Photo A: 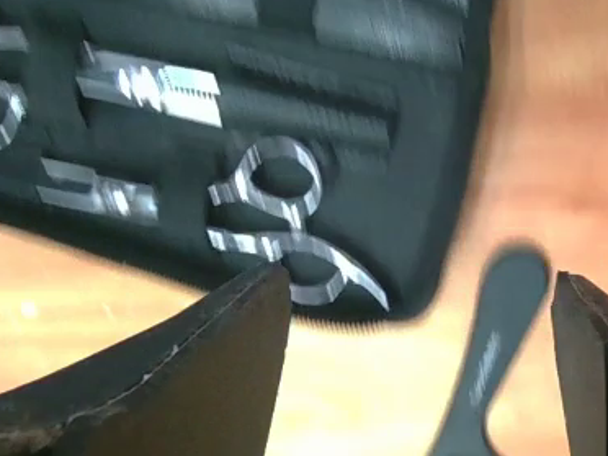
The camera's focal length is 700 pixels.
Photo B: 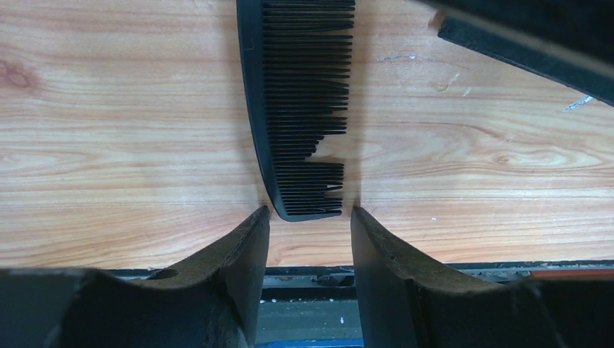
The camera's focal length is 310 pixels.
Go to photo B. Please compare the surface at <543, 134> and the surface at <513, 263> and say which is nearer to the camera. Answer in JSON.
{"value": "surface at <543, 134>"}
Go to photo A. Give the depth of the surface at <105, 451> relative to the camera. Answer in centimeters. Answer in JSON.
{"value_cm": 7.7}
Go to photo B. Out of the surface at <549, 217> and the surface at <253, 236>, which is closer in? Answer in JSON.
{"value": "surface at <253, 236>"}
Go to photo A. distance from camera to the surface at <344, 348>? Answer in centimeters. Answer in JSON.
{"value_cm": 26.3}
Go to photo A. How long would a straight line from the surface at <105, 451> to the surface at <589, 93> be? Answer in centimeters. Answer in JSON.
{"value_cm": 16.1}
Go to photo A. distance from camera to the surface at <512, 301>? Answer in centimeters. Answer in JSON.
{"value_cm": 22.6}
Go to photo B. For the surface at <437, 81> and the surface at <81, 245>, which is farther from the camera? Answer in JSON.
{"value": "surface at <81, 245>"}
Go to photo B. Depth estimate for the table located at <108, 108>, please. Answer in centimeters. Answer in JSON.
{"value_cm": 11.5}
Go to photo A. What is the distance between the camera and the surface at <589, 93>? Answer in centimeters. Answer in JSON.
{"value_cm": 18.7}
